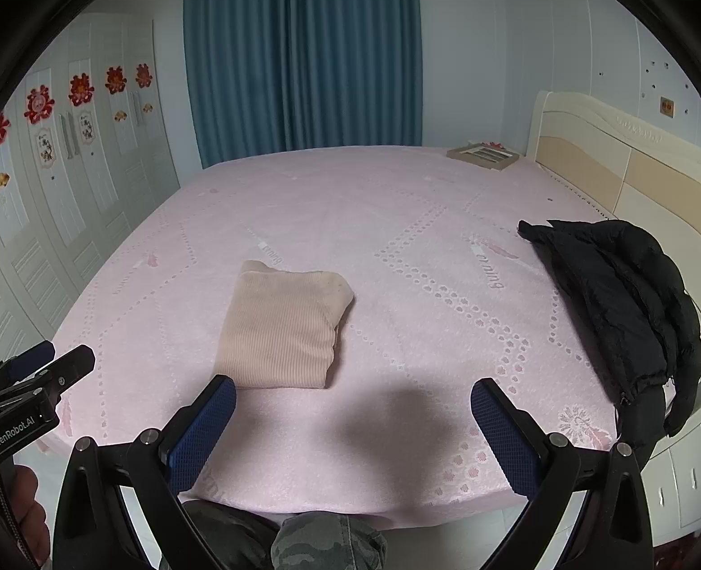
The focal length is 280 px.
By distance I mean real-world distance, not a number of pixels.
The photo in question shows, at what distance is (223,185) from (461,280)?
3.699 feet

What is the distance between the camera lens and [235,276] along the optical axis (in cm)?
60.7

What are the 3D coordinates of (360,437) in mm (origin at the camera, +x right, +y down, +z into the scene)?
(13, 198, 323)

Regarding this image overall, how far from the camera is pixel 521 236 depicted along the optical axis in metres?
0.70

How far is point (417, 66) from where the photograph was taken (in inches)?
62.43

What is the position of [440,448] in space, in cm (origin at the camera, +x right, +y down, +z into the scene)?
(11.7, 21.2, 30.1)

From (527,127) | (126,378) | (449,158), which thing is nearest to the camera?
(126,378)

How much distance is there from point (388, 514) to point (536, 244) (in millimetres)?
764

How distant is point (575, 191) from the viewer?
1088 mm

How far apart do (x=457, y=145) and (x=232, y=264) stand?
7.202 ft

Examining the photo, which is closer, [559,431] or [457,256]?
[559,431]

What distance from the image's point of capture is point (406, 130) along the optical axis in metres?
1.96

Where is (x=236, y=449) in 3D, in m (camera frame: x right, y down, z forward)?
(-0.156, 0.219, 0.303)

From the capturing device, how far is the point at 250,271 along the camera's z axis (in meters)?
0.55

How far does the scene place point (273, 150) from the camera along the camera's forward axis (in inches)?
80.40

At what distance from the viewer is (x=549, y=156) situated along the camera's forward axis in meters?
1.27

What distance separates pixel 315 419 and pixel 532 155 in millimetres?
2018

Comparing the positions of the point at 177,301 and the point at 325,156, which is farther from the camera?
the point at 325,156

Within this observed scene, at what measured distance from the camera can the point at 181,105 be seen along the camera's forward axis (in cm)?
171.1

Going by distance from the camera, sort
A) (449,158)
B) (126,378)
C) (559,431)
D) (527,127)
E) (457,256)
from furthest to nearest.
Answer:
(527,127), (449,158), (457,256), (126,378), (559,431)

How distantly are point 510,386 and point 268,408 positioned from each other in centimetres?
36.8

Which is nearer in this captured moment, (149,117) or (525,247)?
(525,247)

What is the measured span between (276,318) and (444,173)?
40.93 inches
